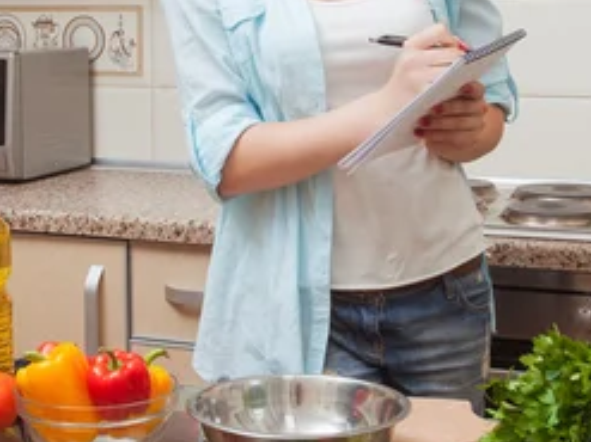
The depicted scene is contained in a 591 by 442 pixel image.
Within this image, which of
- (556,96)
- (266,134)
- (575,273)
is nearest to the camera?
(266,134)

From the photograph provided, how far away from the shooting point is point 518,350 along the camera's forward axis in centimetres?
207

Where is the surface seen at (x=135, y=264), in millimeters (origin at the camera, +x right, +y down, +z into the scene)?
(-285, 76, 2308)

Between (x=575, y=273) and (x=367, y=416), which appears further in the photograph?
(x=575, y=273)

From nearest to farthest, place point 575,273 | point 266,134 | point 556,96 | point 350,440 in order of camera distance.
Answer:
point 350,440 < point 266,134 < point 575,273 < point 556,96

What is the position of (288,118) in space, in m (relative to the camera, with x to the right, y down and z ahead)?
(-0.01, -0.13, 1.62)

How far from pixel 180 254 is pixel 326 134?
0.84 metres

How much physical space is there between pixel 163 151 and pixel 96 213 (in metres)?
0.58

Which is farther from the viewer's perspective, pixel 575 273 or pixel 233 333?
pixel 575 273

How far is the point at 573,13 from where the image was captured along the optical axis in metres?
2.48

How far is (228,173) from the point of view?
157 cm

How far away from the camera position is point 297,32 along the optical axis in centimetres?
158

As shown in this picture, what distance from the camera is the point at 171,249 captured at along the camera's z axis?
2.28 m

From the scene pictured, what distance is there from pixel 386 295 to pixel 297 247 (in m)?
0.13

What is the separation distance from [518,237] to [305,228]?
54 cm

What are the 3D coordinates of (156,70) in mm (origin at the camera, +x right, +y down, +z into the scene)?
(-310, -337, 2863)

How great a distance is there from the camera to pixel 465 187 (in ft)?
5.69

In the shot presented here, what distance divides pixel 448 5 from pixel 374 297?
1.33 feet

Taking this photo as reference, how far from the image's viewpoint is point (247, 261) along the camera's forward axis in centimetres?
168

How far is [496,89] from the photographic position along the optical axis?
5.70 feet

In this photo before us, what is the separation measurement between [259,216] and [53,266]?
81cm

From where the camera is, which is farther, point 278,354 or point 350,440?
point 278,354

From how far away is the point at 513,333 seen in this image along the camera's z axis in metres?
2.05
